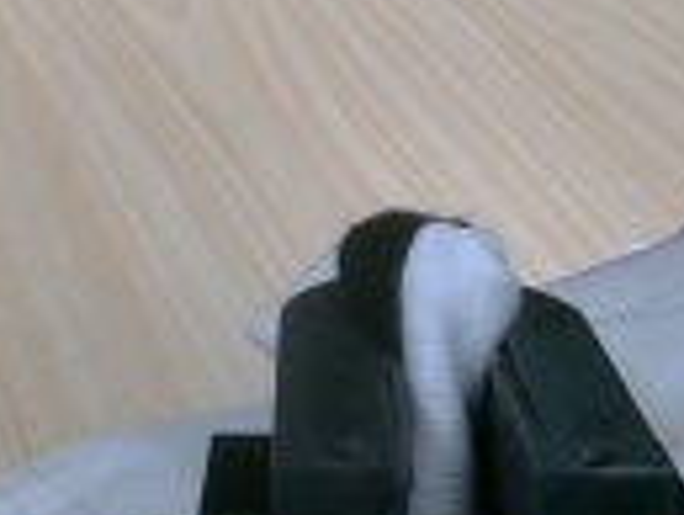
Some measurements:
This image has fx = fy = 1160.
farther of pixel column 45, row 114 and pixel column 114, row 443 - Pixel column 45, row 114.
pixel column 230, row 347 depth - 11 inches.
pixel column 241, row 50 depth estimate - 14 inches.
